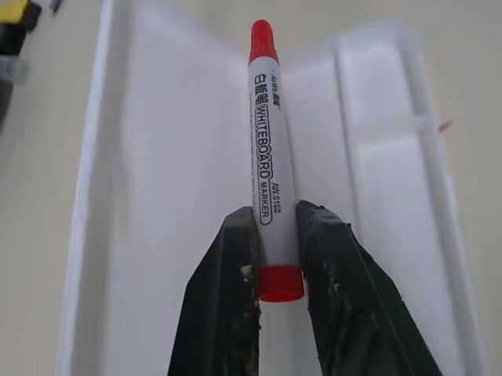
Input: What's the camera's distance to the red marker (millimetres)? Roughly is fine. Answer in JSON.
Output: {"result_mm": 102}
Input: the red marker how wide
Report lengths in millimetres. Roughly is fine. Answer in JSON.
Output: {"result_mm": 13}
